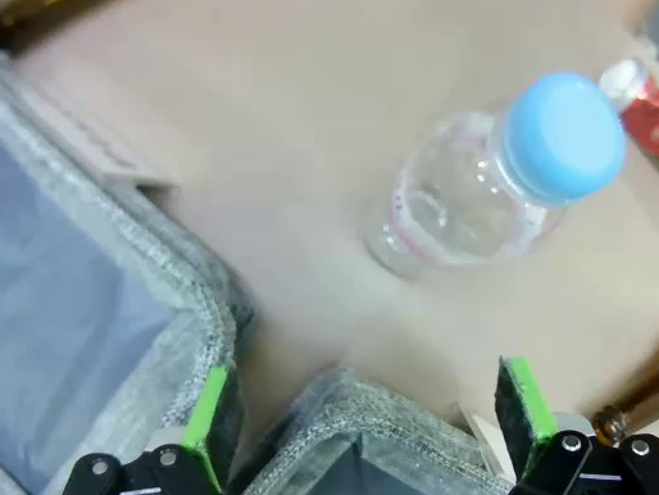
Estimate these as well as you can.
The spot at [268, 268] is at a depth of 0.26 m.
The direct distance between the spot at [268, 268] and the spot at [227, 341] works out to 0.10 m.
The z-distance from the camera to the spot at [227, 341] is 0.15 m.
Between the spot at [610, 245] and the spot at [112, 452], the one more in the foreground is the spot at [112, 452].
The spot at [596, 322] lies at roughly 0.27 m from the camera.
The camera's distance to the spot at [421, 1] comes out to 0.29 m.
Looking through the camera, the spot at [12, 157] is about 0.24 m away.
